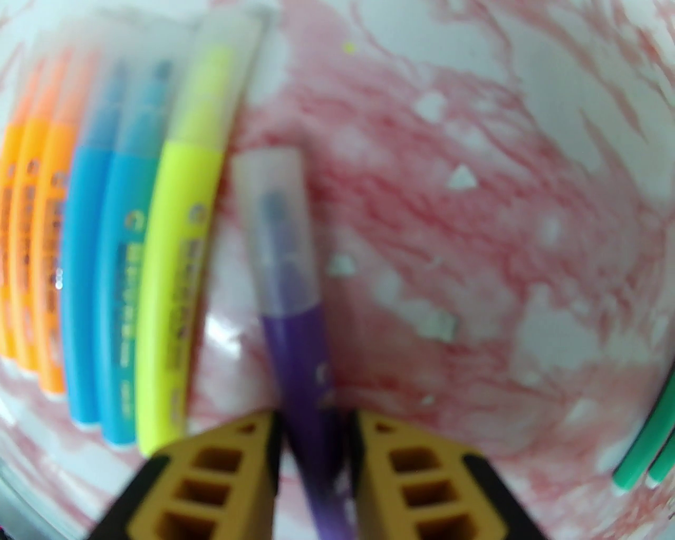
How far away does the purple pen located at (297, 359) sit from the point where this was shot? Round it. roughly 3 in
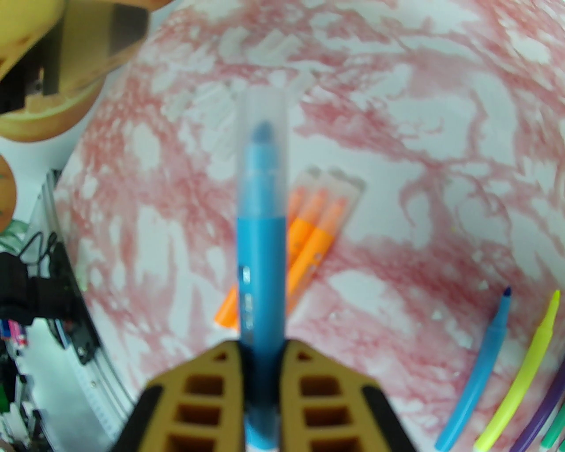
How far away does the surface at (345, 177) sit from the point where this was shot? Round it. roughly 8 in
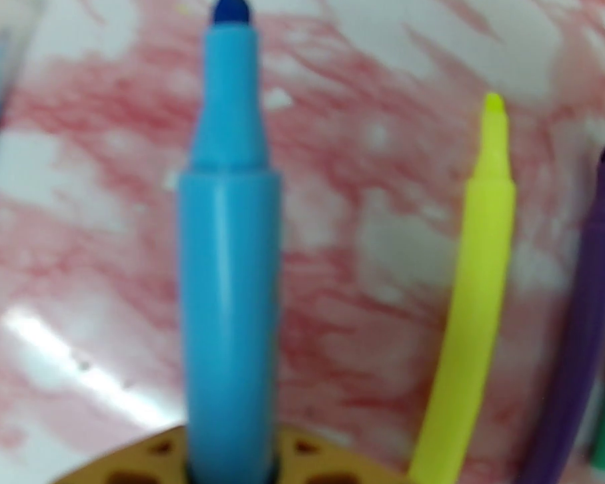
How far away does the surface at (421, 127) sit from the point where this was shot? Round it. roughly 5 in
